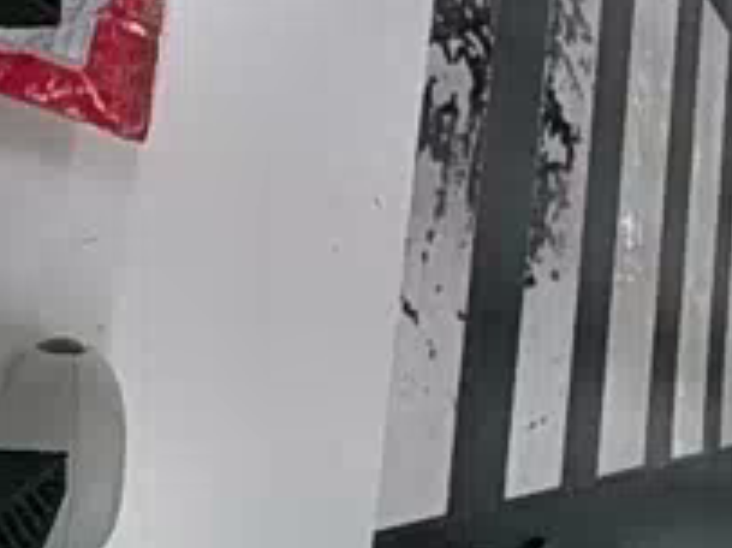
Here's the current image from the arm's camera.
The offset in depth of point (x=708, y=221) relative to the pale scanner @ (x=66, y=420) is 147.4 inches.
Weighing point (x=124, y=326) against point (x=618, y=542) for camera distance, the nearer is point (x=124, y=326).
From where the picture was taken, point (x=578, y=41) is about 100.8 inches away.
The z-distance from the camera to point (x=261, y=225) is 14.8 inches.
Point (x=124, y=301) is at a depth of 12.5 inches.
The estimated depth of point (x=243, y=192) from the camera is 14.4 inches.
